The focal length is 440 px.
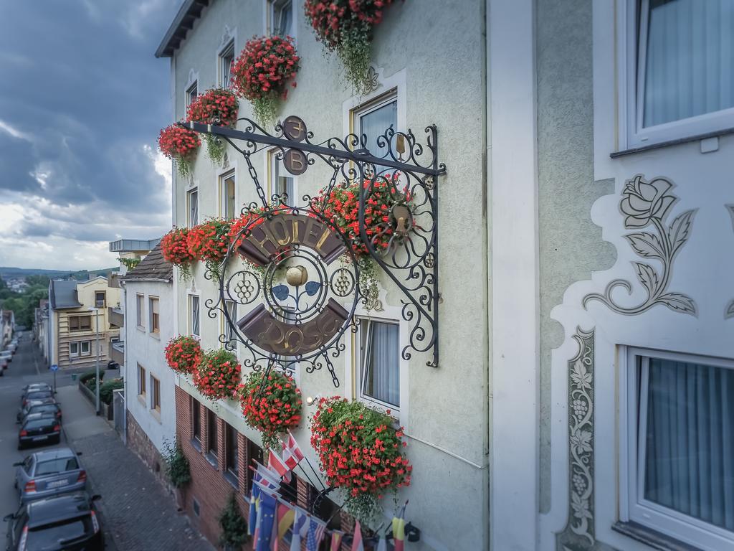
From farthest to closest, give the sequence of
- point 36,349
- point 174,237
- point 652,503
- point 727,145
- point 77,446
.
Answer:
point 36,349 → point 77,446 → point 174,237 → point 652,503 → point 727,145

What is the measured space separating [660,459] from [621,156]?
2096 millimetres

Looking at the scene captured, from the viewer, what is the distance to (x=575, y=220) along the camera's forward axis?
10.6 ft

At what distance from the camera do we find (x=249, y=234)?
144 inches

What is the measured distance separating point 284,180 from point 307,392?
3.53 metres

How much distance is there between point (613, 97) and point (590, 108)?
6.6 inches

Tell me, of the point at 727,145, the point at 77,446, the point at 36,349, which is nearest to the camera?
the point at 727,145

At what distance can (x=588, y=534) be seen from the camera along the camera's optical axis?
10.7ft

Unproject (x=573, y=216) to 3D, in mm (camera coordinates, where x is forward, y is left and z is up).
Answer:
(3262, -1546, 442)

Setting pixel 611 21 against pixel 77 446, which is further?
pixel 77 446

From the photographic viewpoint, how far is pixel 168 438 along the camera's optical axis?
43.5 ft

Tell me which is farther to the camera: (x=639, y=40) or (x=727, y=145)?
(x=639, y=40)

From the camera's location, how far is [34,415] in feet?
63.7

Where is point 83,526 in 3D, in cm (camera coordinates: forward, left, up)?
(939, 610, -539)

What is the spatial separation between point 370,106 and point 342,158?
2.06 m

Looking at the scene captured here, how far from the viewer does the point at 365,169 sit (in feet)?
16.9

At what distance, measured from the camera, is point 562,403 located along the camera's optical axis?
3.38 m

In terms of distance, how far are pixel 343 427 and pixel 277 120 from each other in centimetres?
498

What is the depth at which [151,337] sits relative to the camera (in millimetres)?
14820

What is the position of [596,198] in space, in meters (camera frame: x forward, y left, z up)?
(3.13, -1.65, 0.55)

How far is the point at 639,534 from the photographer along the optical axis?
2.95 metres

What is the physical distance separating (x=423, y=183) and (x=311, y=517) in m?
4.10
